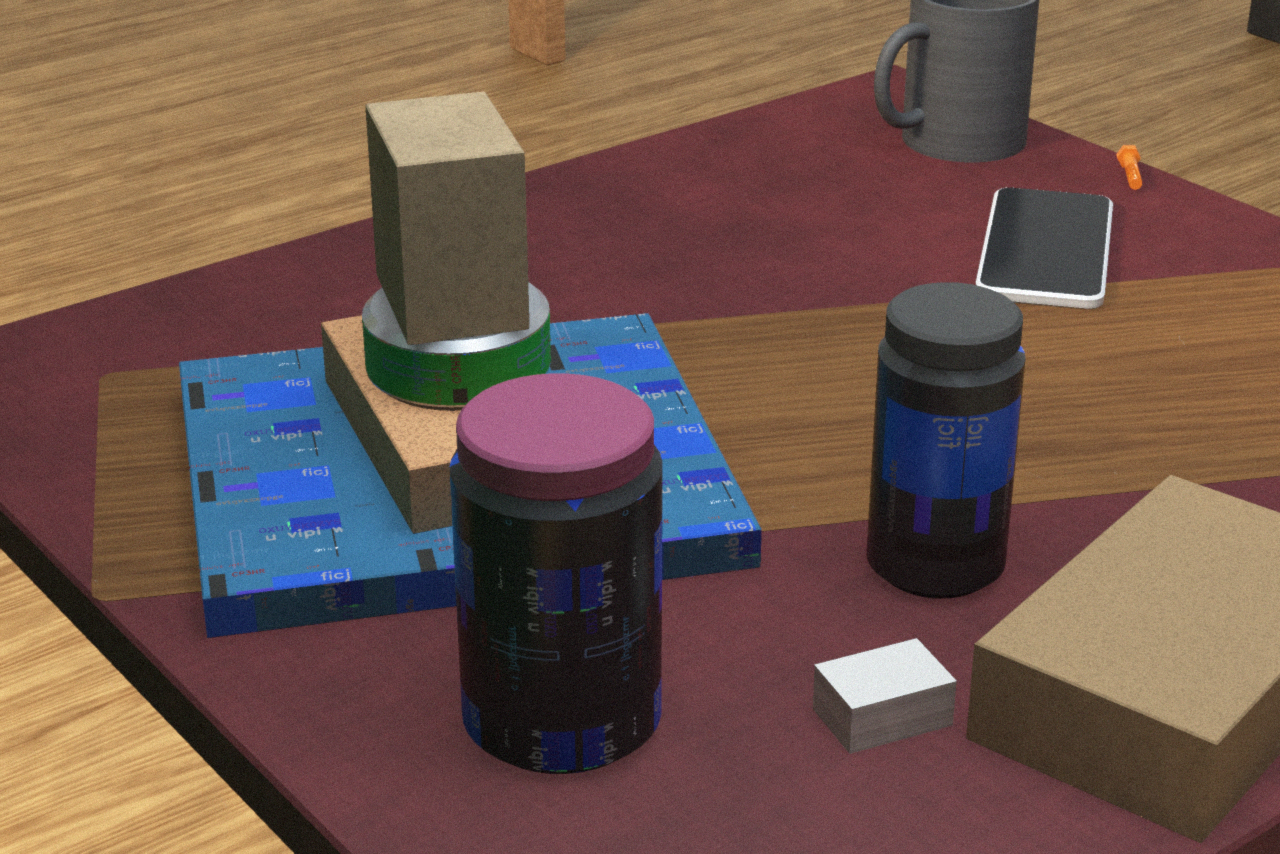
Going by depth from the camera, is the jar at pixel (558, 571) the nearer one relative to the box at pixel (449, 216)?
yes
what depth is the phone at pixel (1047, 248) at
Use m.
about 1.238 m
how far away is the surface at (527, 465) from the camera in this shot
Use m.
about 0.773 m
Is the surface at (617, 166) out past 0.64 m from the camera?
yes
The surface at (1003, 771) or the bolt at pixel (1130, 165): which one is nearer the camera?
the surface at (1003, 771)
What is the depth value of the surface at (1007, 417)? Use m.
about 0.905 m
